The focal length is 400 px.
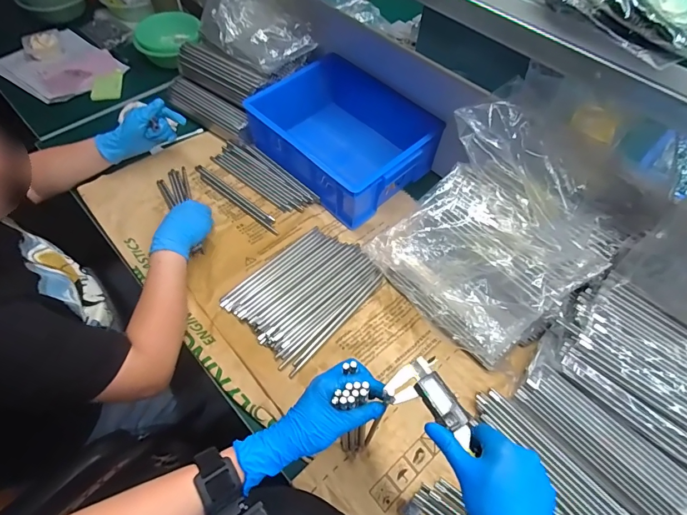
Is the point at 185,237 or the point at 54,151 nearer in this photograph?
the point at 185,237

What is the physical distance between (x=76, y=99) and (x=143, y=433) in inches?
31.53

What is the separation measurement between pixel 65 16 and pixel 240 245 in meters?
1.016

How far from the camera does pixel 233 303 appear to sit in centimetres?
70.0

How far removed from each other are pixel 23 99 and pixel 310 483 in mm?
1096

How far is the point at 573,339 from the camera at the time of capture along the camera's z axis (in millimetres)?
592

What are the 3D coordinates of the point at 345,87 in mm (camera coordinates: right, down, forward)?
(5, -411, 966)

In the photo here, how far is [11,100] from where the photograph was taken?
0.972m

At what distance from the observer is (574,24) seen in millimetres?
401

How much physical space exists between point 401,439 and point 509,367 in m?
0.218

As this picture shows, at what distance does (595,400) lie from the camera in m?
0.569

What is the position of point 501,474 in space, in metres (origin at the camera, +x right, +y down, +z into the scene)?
(0.132, 0.182, 0.335)

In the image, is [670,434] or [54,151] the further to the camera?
[54,151]

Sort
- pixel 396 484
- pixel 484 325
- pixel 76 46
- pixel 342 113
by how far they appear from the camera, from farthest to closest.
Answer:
pixel 76 46
pixel 342 113
pixel 396 484
pixel 484 325

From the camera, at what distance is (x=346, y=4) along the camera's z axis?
3.765ft

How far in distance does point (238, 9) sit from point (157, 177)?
40.9cm

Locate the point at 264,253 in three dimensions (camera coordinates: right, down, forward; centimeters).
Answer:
(-15.1, -0.8, 76.4)

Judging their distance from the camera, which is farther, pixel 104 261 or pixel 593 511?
pixel 104 261

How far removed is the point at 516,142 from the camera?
1.827 feet

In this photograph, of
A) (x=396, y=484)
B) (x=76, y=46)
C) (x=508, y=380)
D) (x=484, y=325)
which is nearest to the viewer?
(x=484, y=325)

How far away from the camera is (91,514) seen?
0.317 m

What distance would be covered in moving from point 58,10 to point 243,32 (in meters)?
0.713

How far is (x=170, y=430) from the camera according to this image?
85.8cm
